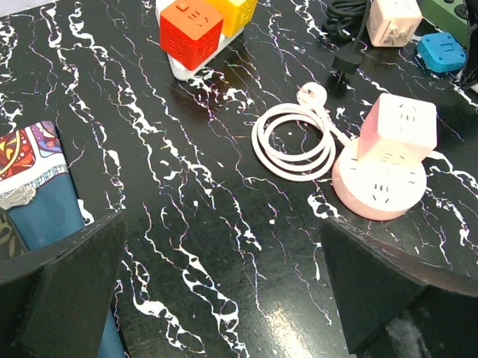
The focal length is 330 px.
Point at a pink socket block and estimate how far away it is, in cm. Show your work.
Position in the image: (397, 135)
Edges: (362, 125), (436, 135)
Apparent size = √((436 - 362)² + (135 - 125)²) = 75 px
Actual size ≈ 7.5 cm
Distance from the camera = focal length · actual size / apparent size = 330 · 7.5 / 75 = 33.0 cm
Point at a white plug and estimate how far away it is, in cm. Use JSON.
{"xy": [395, 16], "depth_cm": 46.6}
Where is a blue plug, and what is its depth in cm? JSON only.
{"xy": [443, 54], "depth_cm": 48.6}
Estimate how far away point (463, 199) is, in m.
0.396
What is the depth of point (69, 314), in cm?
9.4
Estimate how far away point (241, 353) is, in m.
0.317
